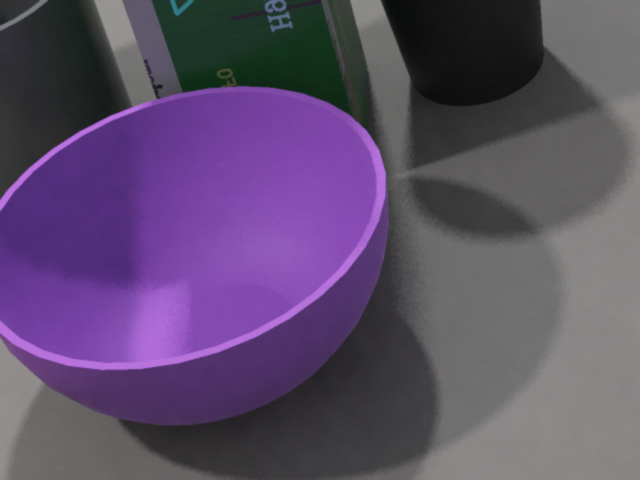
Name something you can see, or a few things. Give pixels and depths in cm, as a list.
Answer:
- bowl (193, 253): 72.9 cm

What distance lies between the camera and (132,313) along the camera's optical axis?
71.6 centimetres

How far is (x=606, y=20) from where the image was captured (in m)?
0.797

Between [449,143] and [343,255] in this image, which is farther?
[449,143]

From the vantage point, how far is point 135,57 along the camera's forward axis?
854 mm

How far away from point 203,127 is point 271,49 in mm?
38

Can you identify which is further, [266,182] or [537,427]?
[266,182]

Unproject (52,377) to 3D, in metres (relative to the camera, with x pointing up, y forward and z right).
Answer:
(-0.044, 0.632, -0.085)

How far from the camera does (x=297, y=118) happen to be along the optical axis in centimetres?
70.5

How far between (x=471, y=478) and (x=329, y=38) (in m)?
0.174

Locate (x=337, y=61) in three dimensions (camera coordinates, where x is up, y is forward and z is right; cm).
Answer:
(6.4, 71.6, 0.6)

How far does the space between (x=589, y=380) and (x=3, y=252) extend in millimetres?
206

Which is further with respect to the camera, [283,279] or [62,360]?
[283,279]

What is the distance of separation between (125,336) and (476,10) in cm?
17.8

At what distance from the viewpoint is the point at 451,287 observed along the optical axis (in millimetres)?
698

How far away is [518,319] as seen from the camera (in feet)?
2.223

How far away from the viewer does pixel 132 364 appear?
0.613 metres

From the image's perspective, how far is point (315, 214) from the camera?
0.711 metres
